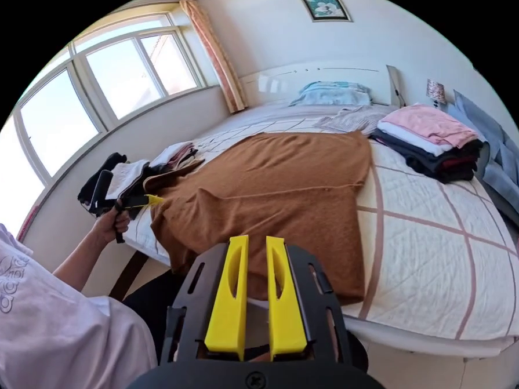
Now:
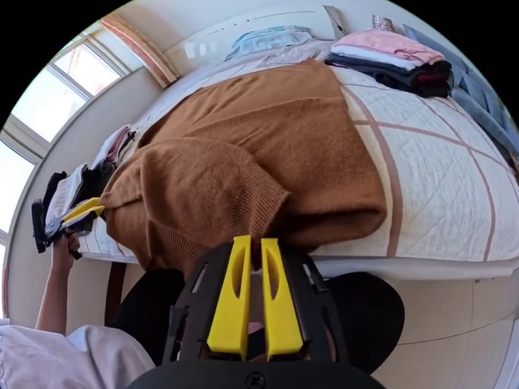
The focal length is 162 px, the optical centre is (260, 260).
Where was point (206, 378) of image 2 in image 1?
on the gripper
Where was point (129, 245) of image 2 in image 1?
[167, 247]
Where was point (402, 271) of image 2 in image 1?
[373, 334]
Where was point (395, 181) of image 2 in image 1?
[378, 263]
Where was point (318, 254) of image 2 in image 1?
hidden
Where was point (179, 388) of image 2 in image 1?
on the gripper
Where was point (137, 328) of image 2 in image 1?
[146, 315]
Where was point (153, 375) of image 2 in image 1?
on the gripper
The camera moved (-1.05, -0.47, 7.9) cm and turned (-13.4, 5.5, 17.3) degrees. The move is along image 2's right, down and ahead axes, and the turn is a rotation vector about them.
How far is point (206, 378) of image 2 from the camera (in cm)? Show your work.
Match in image 1: it moves with the camera, so can't triangulate
Depth ≈ 4.4 cm
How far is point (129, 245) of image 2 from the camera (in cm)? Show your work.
Match in image 1: (167, 247)
Lens distortion: too large to triangulate
Depth ≈ 29.4 cm
